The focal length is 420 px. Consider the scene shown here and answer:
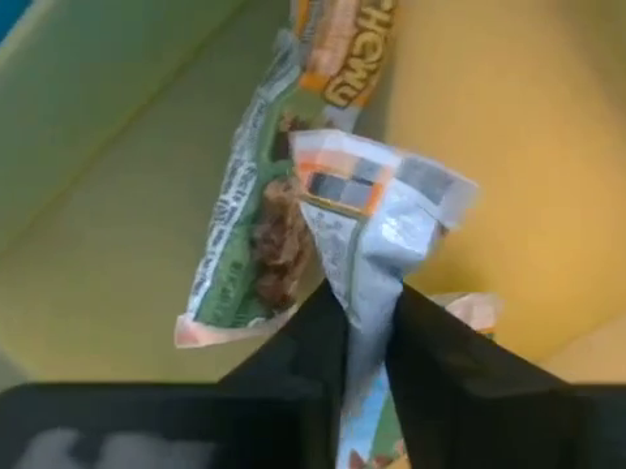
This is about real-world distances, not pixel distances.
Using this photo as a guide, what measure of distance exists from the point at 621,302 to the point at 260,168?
5.83 inches

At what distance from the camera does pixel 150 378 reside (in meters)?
0.179

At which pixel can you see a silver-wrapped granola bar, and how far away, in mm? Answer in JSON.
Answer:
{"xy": [374, 196], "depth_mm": 87}

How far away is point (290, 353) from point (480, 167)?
11.0cm

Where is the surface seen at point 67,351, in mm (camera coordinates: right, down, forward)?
(-104, 49, 177)

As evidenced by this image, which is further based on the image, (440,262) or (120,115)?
(440,262)

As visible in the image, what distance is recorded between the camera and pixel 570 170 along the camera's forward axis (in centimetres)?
14.5

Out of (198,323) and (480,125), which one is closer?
(198,323)

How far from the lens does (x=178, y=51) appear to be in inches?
5.07

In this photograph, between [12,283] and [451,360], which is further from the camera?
[12,283]

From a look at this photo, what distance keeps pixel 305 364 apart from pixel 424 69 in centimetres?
11.2

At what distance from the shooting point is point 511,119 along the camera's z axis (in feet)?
0.464

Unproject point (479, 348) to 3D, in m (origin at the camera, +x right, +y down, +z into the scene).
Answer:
(0.027, 0.019, 0.068)

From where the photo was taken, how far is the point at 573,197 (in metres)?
0.148

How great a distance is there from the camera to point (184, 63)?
0.139 meters

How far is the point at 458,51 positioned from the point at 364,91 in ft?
0.149

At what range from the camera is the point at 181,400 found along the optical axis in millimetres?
34

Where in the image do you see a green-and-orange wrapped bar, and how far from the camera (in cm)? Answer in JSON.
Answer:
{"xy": [251, 248], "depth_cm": 10.9}

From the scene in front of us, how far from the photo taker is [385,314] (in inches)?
3.51
